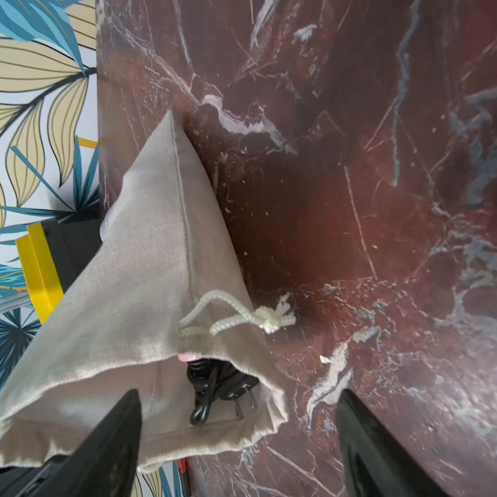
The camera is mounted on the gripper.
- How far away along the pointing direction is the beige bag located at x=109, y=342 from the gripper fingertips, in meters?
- The beige bag located at x=109, y=342: 0.026 m.
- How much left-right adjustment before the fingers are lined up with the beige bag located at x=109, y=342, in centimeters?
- I'd say 5.5 cm to the left.
